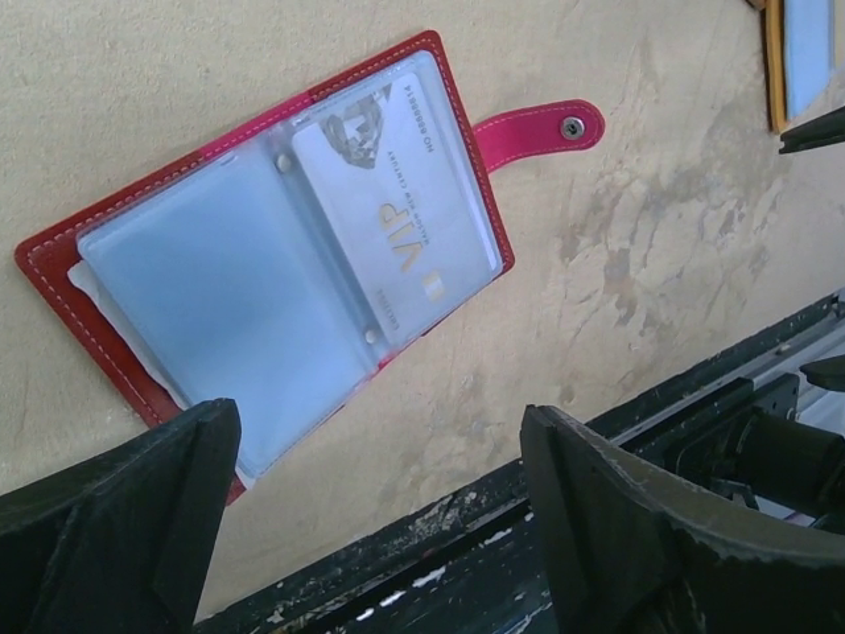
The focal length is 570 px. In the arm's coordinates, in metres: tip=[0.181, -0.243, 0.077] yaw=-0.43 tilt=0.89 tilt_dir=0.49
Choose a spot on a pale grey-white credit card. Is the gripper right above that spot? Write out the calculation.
Pale grey-white credit card: pixel (402, 208)
Spot straight below the gripper: (283, 367)
Gap right in the picture ≈ 0.047 m
Gap up in the picture ≈ 0.053 m
Picture right, in the arm's axes = (cos(yaw), sin(yaw)) = (cos(-0.43), sin(-0.43)) = (0.909, -0.417)
Picture up, in the arm's axes = (-sin(yaw), cos(yaw)) = (0.417, 0.909)
Move = gap right × picture right + gap up × picture up = 0.047 × (0.909, -0.417) + 0.053 × (0.417, 0.909) = (0.065, 0.029) m
Goal = tip + move = (0.181, -0.243) + (0.065, 0.029) = (0.246, -0.214) m
Length of the move = √(0.065² + 0.029²) = 0.071 m
Lined up (within 0.02 m)? 0.071 ≥ 0.02, so no
